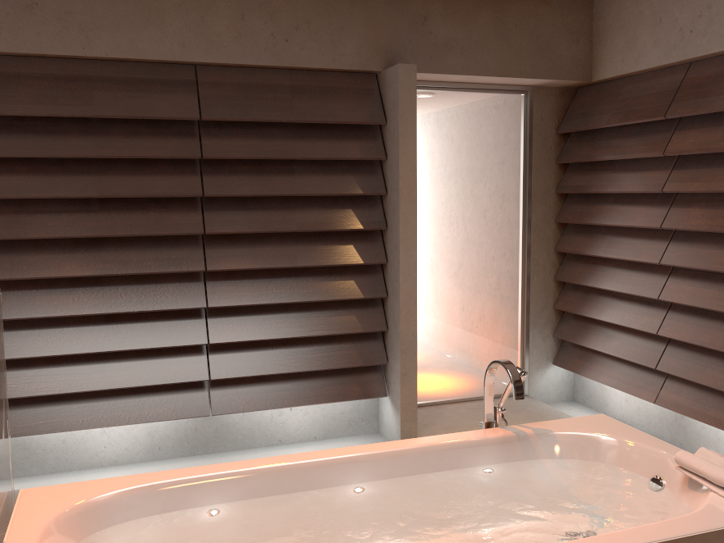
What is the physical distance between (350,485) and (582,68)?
3128mm

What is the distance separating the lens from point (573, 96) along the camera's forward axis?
467 centimetres

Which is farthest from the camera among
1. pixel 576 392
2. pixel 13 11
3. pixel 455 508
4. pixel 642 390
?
pixel 576 392

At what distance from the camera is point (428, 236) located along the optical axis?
4.48 m

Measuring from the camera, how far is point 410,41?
401 cm

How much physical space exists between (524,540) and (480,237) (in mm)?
2834

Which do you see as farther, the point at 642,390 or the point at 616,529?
the point at 642,390

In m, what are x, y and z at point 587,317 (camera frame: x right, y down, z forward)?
(1.42, 0.29, 4.56)

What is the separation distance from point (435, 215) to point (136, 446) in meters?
2.16

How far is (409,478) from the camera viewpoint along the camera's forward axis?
2.36m

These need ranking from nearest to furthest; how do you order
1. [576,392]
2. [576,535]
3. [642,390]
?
1. [576,535]
2. [642,390]
3. [576,392]

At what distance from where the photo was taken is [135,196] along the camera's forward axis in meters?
3.57

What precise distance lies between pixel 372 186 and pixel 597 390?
202 cm

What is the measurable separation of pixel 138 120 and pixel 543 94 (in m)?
2.49

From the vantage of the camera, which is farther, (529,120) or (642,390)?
(529,120)

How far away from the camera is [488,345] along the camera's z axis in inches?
184

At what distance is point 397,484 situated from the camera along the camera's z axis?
2312mm

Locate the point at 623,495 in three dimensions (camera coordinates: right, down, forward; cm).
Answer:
(80, 68, 220)

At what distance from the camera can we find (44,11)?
3432mm

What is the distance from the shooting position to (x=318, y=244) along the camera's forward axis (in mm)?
3942

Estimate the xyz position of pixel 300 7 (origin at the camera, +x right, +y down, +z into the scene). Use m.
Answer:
(-0.32, -1.37, 3.81)

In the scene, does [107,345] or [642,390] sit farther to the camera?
[642,390]

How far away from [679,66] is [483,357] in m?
2.05
